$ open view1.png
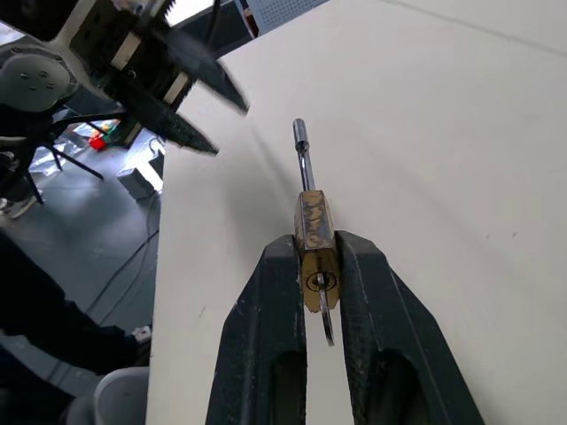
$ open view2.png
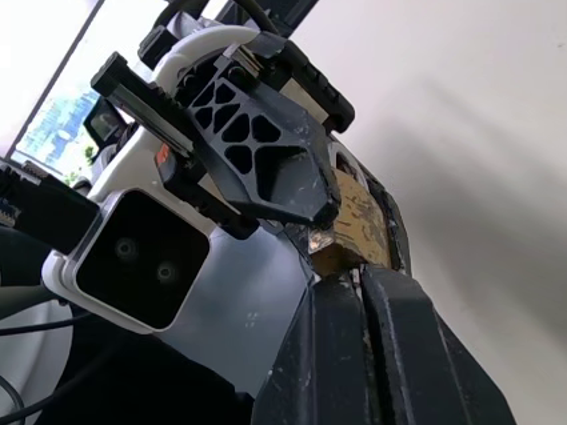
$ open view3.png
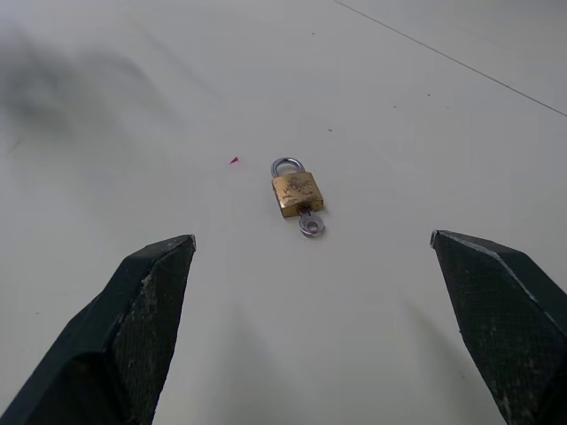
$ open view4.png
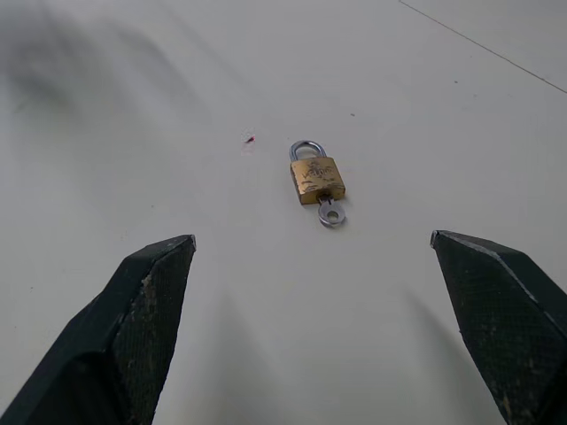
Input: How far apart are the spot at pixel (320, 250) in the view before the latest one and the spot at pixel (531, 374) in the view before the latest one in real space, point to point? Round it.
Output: 5 in
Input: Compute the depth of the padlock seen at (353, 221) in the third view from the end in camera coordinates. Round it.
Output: 4 in
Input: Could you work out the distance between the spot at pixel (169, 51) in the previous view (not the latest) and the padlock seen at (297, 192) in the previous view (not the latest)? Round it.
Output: 8 in
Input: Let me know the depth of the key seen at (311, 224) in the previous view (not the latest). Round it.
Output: 7 in
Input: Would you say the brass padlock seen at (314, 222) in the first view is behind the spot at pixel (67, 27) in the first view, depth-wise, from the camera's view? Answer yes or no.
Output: No
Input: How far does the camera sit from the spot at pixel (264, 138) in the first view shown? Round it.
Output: 14 in
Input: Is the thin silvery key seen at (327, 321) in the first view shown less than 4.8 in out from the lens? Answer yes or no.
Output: Yes
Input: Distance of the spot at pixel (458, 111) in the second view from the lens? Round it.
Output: 12 in
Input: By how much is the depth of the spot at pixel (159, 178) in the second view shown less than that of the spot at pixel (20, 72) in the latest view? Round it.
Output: 3 in
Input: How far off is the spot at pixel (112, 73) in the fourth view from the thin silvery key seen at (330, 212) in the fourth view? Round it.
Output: 8 in
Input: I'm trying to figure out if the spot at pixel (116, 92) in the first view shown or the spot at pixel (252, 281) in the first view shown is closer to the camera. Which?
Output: The spot at pixel (252, 281) in the first view shown
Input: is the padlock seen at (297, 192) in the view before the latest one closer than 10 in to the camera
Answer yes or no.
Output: Yes
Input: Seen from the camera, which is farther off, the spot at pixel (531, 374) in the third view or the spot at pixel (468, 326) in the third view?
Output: The spot at pixel (468, 326) in the third view
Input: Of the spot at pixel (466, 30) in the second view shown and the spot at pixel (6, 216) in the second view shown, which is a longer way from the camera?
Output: The spot at pixel (466, 30) in the second view shown
